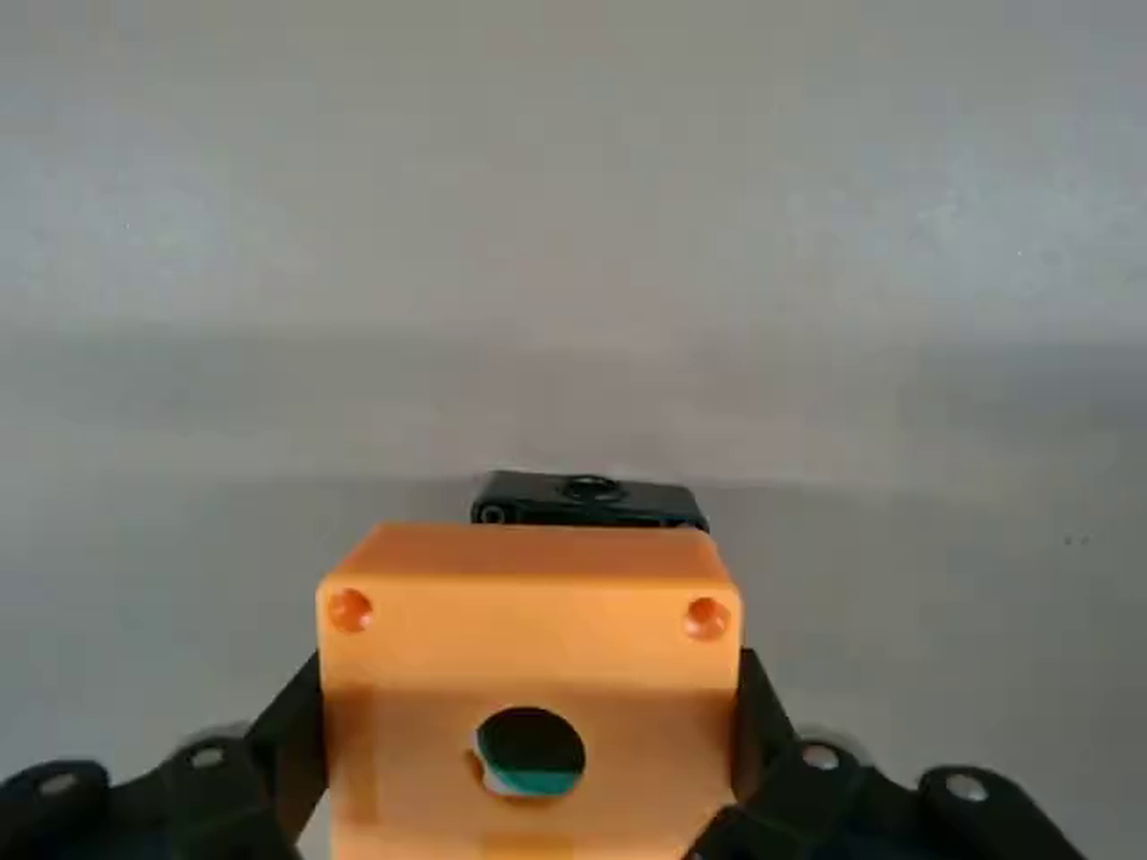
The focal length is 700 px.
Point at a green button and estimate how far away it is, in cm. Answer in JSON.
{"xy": [531, 778], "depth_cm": 13.0}
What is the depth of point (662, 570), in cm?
13.0
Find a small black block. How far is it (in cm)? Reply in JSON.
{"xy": [590, 502], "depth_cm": 21.0}
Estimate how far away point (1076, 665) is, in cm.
24.5
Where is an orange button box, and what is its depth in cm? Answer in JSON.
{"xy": [531, 690], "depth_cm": 12.5}
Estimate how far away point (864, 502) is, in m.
0.23
